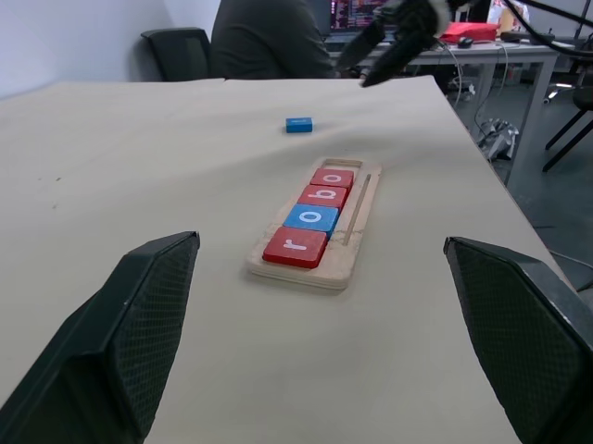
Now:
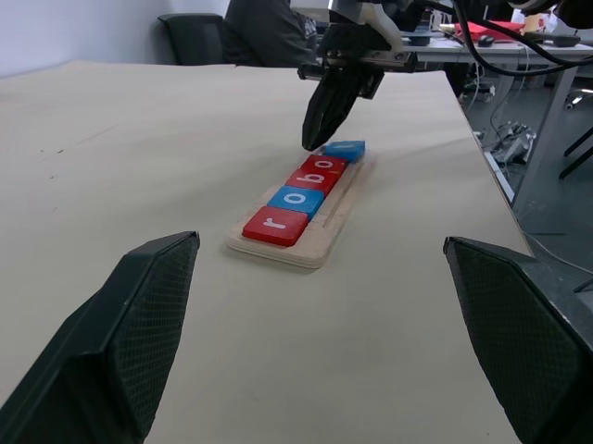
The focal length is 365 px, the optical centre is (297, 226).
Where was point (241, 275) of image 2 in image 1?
[266, 300]
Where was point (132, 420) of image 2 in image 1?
on the gripper
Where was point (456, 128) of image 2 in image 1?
[452, 130]
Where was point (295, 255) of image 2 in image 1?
[319, 277]
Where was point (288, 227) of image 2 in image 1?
[309, 247]
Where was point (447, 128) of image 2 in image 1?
[444, 131]
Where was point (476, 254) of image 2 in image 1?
on the gripper
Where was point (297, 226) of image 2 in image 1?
[318, 246]
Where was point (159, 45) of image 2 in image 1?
[144, 63]
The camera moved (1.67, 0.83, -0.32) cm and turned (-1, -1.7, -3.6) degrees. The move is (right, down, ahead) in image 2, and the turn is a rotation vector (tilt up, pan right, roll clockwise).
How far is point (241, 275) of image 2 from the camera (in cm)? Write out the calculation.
In image 1: (266, 300)
Lens distortion: small
With the camera's turn undone = (266, 300) rotated by (1, 1.7, 3.6) degrees = (273, 291)
Parallax in x = 273 − 241 = 32 px
Pixels from centre = 273 − 297 = -24 px
Depth = (focal length × move right − pixels from centre × move ahead) / parallax = (365 × 1.67 − (-24) × (-0.32)) / 32 = (609.55 − 7.68) / 32 = 601.87 / 32 = 18.8 cm
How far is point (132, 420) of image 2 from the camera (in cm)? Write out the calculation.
In image 1: it moves with the camera, so can't triangulate
Depth ≈ 6.3 cm
